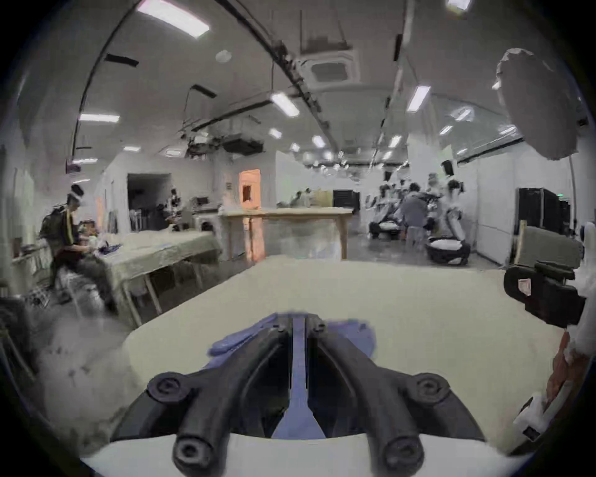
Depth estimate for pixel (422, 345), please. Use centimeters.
approximately 37.2cm

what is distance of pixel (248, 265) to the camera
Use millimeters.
approximately 2381mm

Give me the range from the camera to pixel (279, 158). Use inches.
approximately 272.1in

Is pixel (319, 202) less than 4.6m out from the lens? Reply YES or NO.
NO

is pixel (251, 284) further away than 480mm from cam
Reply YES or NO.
YES

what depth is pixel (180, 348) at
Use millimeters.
approximately 391mm

